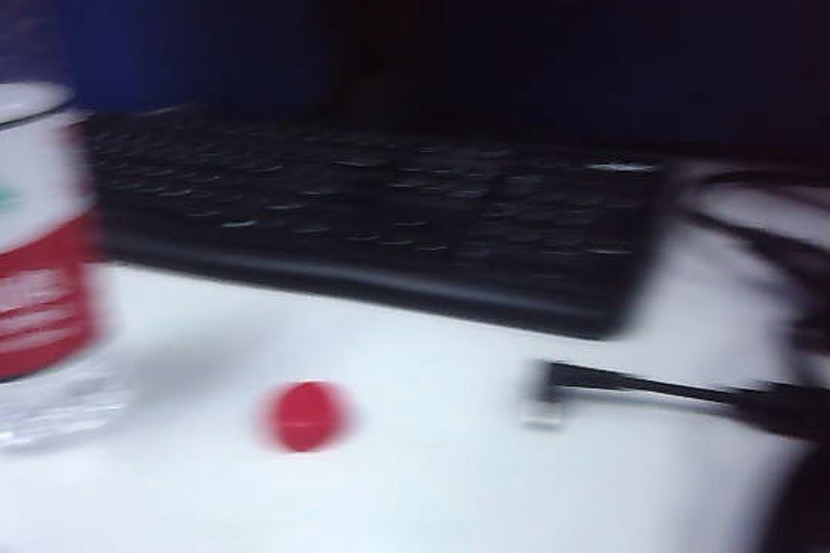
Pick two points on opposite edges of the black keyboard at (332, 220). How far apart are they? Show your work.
Actual span: about 31.8 cm
Edges: (101, 200), (650, 249)
Span in pixels = sqrt((650 - 101)^2 + (249 - 200)^2) = 551 px
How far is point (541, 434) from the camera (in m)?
0.270
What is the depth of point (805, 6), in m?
0.426
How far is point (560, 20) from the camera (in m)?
0.481
